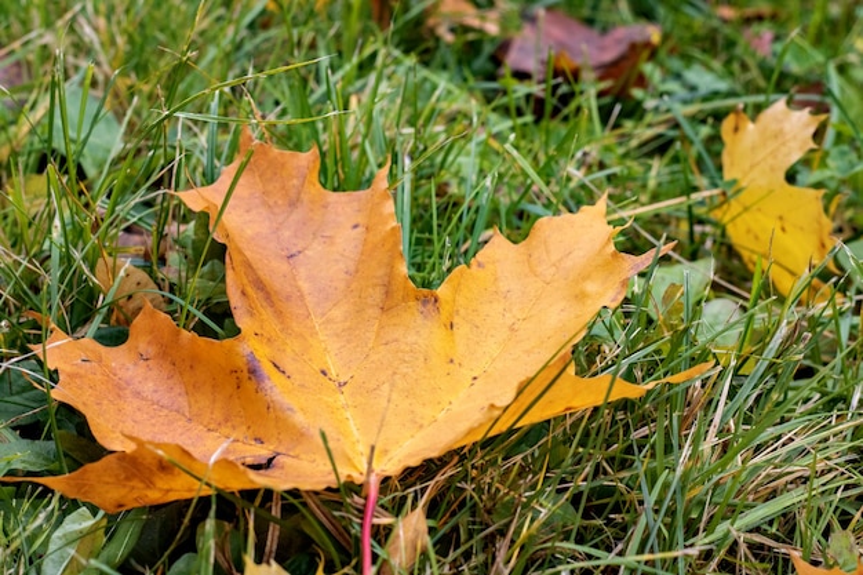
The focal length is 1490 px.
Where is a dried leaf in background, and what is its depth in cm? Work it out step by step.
Location: (581, 50)
Endpoints: (505, 44), (650, 54)
Span in the image = √((650 - 505)² + (54 - 44)²) = 145 px
Real span ≈ 7.1 cm
Depth = focal length × real span / span in the image = 1490 × 7.1 / 145 = 73.0 cm
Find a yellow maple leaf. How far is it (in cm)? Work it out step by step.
Location: (771, 196)
Endpoints: (760, 115), (790, 291)
Span in the image = √((790 - 760)² + (291 - 115)²) = 179 px
Real span ≈ 6.9 cm
Depth = focal length × real span / span in the image = 1490 × 6.9 / 179 = 57.4 cm
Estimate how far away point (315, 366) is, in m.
0.443
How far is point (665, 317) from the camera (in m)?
0.495
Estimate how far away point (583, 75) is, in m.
0.706
